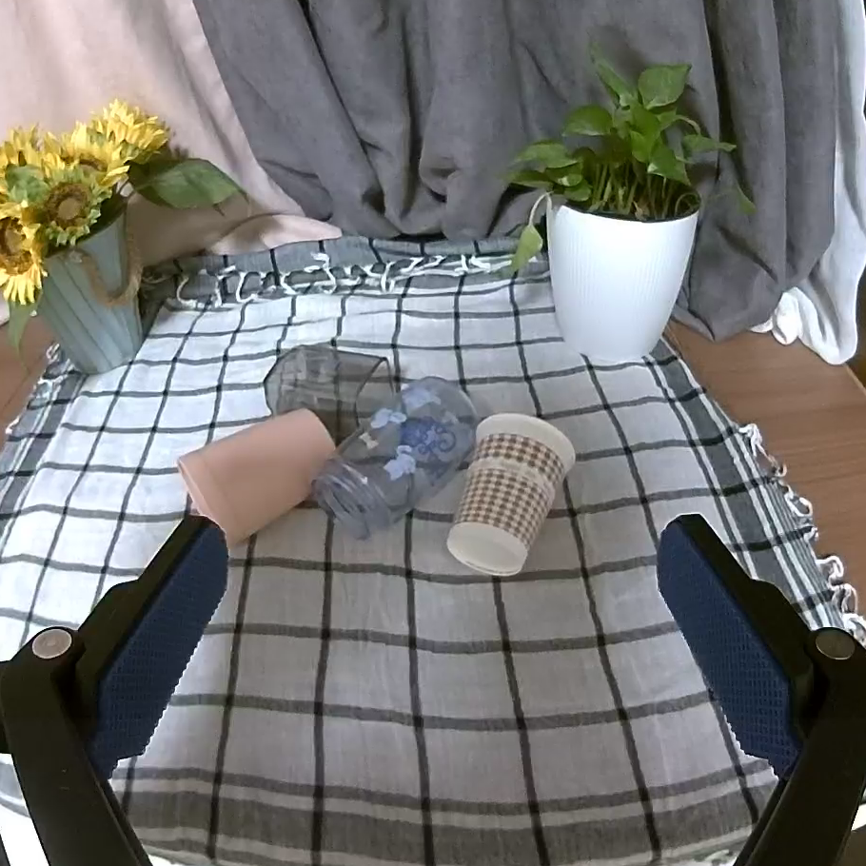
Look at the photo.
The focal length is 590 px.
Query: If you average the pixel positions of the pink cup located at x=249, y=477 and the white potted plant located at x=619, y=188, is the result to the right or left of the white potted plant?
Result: Left.
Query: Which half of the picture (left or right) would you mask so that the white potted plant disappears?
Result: Right.
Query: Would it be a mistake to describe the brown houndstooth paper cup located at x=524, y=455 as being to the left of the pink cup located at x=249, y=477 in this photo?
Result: Yes.
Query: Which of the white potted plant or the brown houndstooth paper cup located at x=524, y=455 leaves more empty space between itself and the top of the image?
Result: The brown houndstooth paper cup.
